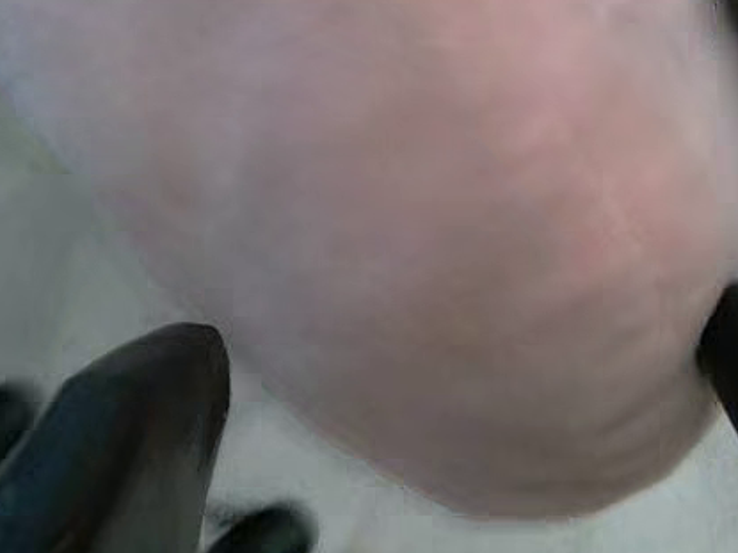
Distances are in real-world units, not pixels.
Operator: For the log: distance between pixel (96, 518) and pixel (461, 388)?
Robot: about 1.7 inches
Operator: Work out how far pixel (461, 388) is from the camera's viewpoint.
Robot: about 3.4 inches
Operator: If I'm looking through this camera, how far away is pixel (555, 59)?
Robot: about 3.0 inches
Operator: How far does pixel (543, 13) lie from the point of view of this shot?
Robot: about 2.9 inches
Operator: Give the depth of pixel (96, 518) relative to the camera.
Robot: about 2.3 inches
